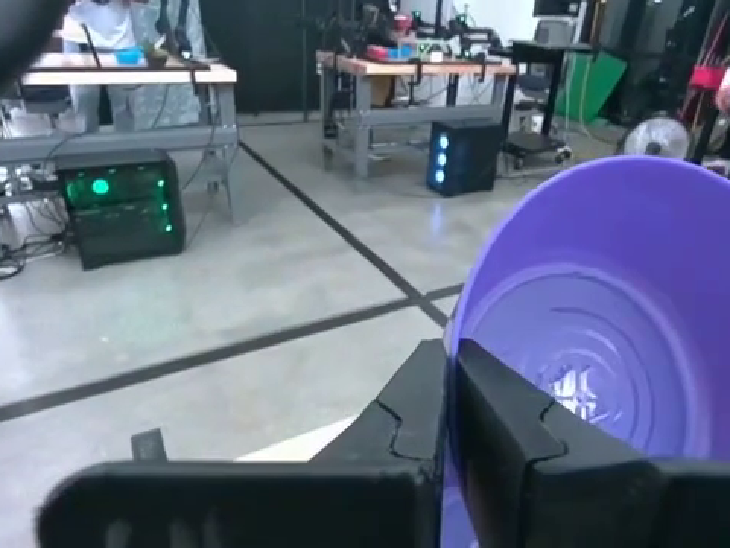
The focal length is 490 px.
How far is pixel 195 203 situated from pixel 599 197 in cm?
306.3

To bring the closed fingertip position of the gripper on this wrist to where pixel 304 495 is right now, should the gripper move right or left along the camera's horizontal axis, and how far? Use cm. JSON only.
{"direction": "left", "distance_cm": 2.4}

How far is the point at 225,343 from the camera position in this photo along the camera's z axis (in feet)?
5.98

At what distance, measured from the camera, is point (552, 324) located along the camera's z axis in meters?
0.15

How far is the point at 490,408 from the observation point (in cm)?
7.4

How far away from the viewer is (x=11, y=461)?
1380 mm

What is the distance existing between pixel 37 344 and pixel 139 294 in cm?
40.2

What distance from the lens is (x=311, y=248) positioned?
2.51m

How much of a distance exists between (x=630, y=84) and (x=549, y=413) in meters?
4.68

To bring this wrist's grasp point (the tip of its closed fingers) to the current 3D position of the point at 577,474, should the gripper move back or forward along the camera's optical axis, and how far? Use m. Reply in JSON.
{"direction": "back", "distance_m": 0.061}

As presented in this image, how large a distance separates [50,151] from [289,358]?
1358mm

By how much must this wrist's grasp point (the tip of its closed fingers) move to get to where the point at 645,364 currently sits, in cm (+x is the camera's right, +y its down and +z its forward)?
(7.2, 0.9, 4.4)

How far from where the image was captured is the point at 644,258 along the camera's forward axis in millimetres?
148

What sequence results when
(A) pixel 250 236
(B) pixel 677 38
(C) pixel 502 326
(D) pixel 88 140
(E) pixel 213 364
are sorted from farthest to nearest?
(B) pixel 677 38 → (A) pixel 250 236 → (D) pixel 88 140 → (E) pixel 213 364 → (C) pixel 502 326

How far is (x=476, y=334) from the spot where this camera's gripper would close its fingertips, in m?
0.03

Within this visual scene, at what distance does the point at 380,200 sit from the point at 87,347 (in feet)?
5.95

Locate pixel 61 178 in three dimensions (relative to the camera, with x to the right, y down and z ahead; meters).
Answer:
(-1.200, -0.378, 2.055)

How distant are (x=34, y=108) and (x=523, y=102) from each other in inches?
123.09

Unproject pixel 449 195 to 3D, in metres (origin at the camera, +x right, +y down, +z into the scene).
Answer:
(0.554, -0.509, 3.181)

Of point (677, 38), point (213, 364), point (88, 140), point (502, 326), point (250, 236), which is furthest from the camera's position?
point (677, 38)

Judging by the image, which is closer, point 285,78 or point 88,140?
point 88,140

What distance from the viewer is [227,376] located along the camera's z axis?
1.68 meters

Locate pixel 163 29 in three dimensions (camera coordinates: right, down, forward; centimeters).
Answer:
(-91.2, -111.2, 232.2)

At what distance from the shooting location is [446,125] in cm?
298.9

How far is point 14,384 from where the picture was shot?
1630 mm

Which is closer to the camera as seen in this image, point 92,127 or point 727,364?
point 727,364

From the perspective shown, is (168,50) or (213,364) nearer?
(213,364)
